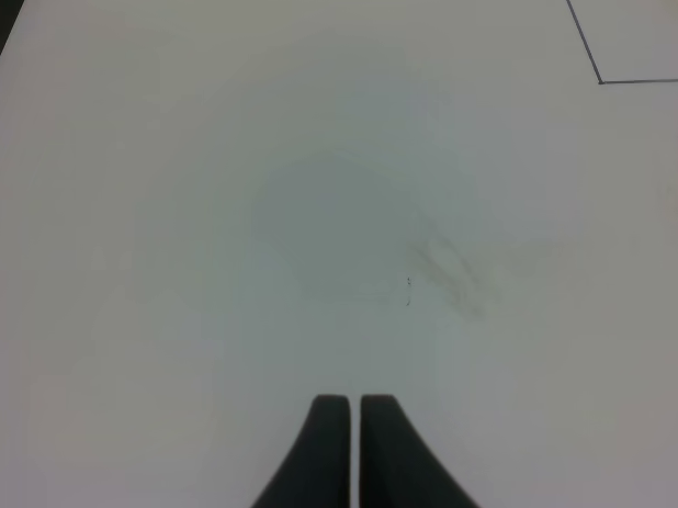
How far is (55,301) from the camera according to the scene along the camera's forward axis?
0.400 metres

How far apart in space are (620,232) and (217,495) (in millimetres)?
296

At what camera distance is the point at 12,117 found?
0.487 meters

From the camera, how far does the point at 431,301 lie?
1.330 ft

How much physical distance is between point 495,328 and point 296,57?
10.65 inches

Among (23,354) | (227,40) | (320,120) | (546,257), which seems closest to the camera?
(23,354)

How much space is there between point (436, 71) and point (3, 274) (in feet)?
1.107

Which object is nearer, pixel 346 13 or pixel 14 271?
pixel 14 271

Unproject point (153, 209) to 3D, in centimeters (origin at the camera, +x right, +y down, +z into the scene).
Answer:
(-12.3, -3.0, 44.2)

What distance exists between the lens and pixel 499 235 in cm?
43.3

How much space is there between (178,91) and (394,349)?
0.263 m

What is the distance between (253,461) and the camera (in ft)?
1.145

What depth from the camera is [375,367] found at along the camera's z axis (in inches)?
14.98

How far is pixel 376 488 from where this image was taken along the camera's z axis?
0.090 meters

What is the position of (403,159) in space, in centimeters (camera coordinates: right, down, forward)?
(4.5, -6.7, 46.9)

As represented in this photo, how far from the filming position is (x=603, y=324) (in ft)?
1.304

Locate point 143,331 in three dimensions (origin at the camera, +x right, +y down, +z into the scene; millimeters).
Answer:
(-114, 45, 390)

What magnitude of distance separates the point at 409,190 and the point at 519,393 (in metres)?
0.155

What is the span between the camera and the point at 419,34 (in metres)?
0.544

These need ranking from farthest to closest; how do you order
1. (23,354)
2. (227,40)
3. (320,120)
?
1. (227,40)
2. (320,120)
3. (23,354)

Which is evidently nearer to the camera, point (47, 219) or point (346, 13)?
point (47, 219)

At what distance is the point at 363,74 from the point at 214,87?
11.5 centimetres
